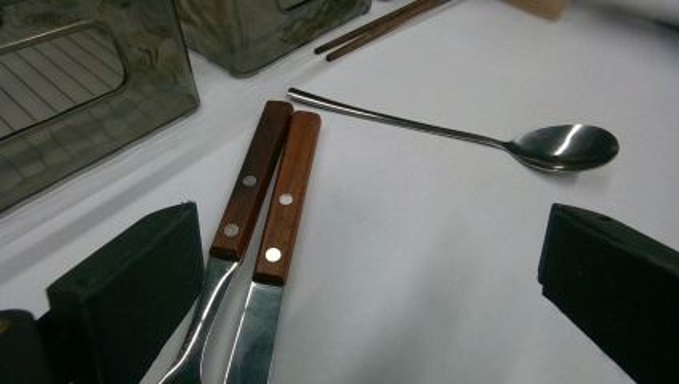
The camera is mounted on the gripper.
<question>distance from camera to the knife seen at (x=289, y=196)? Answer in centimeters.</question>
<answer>15.7 centimeters</answer>
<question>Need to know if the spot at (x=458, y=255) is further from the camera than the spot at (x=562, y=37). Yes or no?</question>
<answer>no</answer>
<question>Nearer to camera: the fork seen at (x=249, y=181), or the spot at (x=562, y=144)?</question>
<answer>the fork seen at (x=249, y=181)</answer>
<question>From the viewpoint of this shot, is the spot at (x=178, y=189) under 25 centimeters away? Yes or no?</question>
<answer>yes</answer>
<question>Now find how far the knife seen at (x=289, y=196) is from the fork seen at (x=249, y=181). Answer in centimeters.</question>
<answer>2.0 centimeters</answer>
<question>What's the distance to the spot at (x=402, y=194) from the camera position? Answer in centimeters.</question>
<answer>17.6 centimeters</answer>
